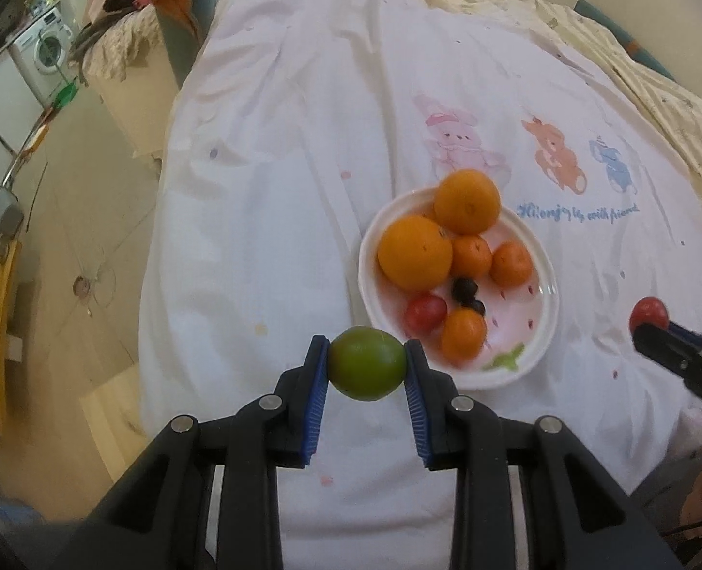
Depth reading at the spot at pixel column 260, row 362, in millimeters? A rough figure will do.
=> 211 millimetres
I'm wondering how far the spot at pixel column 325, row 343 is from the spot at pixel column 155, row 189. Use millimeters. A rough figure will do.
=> 1029 millimetres
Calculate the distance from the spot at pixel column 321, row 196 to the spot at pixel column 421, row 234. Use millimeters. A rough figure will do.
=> 104 millimetres
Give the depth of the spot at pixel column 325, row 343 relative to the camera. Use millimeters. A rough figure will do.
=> 117 millimetres
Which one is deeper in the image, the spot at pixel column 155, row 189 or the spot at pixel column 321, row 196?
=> the spot at pixel column 155, row 189
